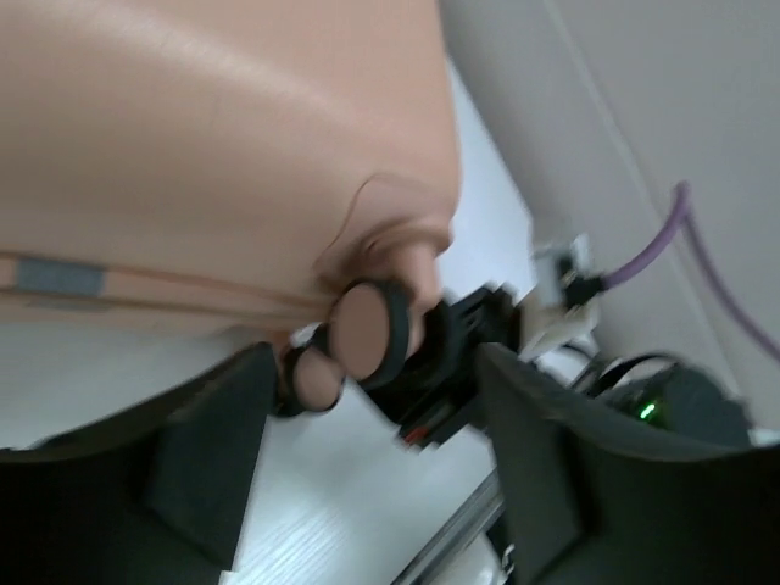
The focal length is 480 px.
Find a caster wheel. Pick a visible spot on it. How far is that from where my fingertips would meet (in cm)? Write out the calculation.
Where the fingertips would meet: pixel (374, 351), depth ≈ 14.9 cm
Caster wheel: pixel (369, 326), depth ≈ 24.0 cm
Ahead = object depth - fingertip depth = 24.0 - 14.9 = 9.1 cm
Right of the fingertips ≈ -0.6 cm
Down from the fingertips ≈ -0.3 cm
Straight-line distance = √(ahead² + right² + down²) = √(9.1² + (-0.6)² + (-0.3)²) = 9.1 cm
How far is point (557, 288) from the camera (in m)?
0.245
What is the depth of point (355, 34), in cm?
21.4
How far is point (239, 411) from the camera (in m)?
0.115
